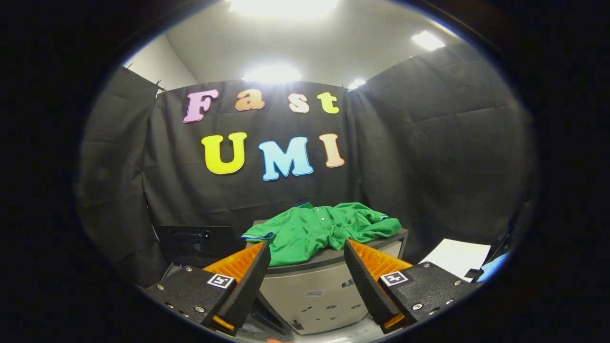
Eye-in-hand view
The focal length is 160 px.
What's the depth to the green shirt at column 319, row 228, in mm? 365 mm.
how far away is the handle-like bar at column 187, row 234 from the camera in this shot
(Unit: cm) 39.2 cm.
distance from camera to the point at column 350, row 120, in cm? 121.4 cm.
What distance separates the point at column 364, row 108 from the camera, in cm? 113.1 cm.
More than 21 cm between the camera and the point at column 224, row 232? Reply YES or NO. YES.
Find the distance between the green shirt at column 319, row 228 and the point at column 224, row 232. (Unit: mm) 314 mm.
